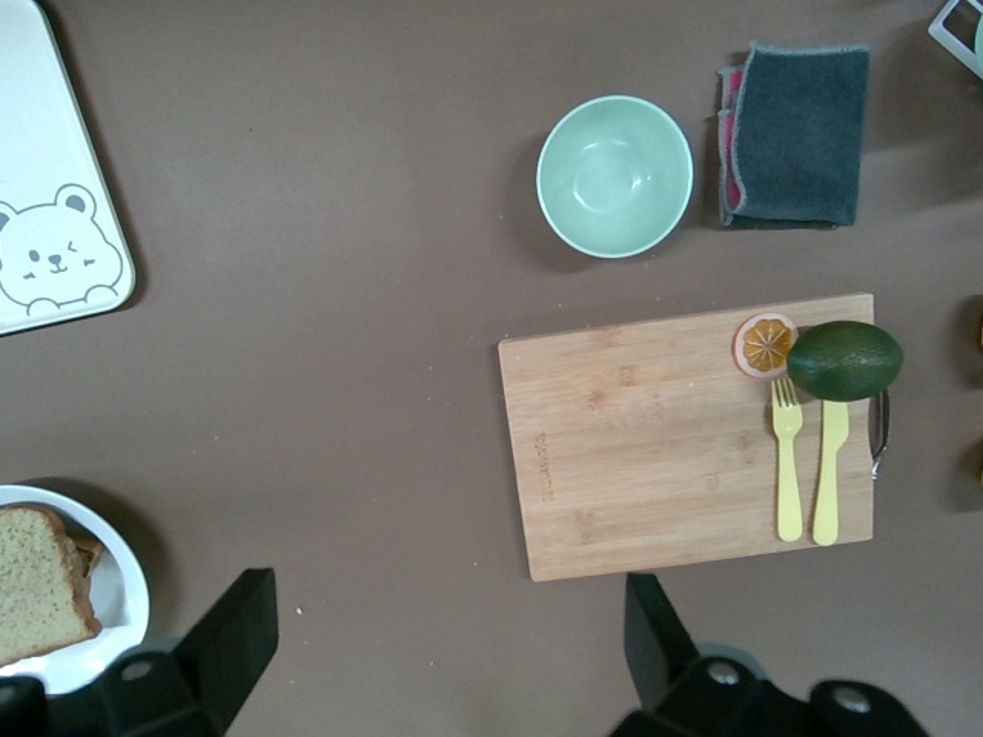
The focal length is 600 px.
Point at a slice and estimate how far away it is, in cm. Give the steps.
Position in the image: (46, 607)
Opposite edges: (50, 512), (50, 651)
Size in the image = 651 - 512 = 139 px
True size: about 12.7 cm
Distance from the camera = focal length * true size / size in the image = 600 * 12.7 / 139 = 54.8 cm
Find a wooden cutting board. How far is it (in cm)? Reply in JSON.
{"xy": [647, 459], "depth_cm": 54.6}
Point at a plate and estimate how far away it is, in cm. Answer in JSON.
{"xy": [120, 598], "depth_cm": 58.3}
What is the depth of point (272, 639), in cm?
14.9
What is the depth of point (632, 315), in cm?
53.1
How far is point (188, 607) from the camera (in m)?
0.602
